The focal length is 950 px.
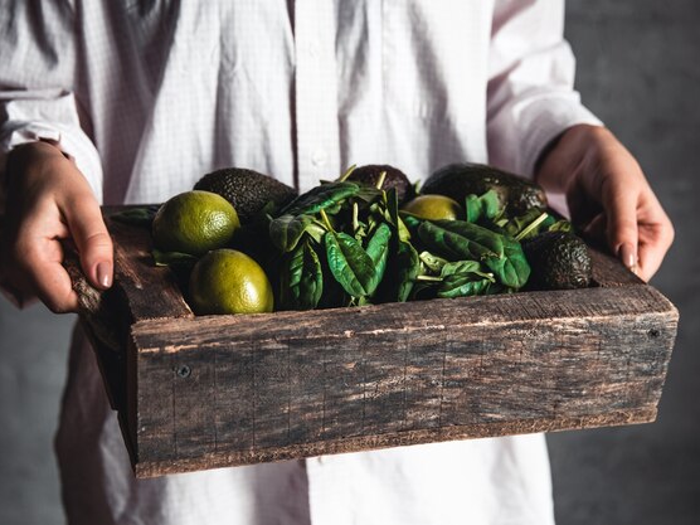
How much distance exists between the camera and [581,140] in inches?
41.1

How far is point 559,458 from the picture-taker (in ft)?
6.93

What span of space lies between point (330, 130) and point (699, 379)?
53.4 inches

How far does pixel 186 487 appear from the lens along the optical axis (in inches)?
41.9

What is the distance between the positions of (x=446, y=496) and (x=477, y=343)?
450 millimetres

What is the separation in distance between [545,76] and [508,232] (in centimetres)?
45

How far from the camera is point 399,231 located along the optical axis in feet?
2.61

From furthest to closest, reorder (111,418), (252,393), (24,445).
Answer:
(24,445)
(111,418)
(252,393)

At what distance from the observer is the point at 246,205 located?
2.82ft

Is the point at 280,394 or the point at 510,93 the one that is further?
the point at 510,93

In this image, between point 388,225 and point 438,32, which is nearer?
point 388,225

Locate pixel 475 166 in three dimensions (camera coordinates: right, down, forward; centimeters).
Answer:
(12, -9, 94)

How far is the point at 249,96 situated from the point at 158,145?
0.39 feet

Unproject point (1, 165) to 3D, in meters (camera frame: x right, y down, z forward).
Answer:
(-0.34, -0.10, 0.94)

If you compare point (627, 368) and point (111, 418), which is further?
point (111, 418)

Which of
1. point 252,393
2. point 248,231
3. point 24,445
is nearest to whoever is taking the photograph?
point 252,393

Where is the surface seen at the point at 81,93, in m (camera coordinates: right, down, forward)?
(-0.32, -0.20, 1.13)

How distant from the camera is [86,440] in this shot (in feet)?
3.74

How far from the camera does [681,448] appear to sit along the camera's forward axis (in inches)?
85.4

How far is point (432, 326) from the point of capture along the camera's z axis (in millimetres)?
702

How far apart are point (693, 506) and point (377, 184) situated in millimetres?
1635

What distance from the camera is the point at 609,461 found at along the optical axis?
2.14 metres

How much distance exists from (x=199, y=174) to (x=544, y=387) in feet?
1.74
